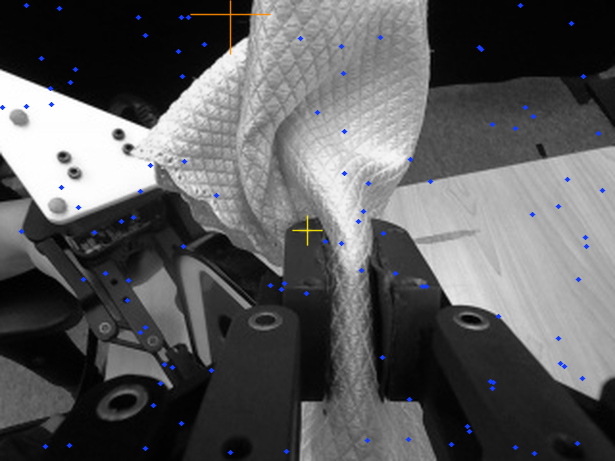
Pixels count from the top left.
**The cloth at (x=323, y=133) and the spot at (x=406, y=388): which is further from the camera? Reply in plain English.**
The cloth at (x=323, y=133) is more distant.

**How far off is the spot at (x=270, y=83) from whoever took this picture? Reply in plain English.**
Depth: 0.088m.

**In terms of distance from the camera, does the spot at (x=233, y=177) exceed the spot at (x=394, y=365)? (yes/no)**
Yes

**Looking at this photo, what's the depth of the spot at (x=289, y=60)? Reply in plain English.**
That's 0.086m.

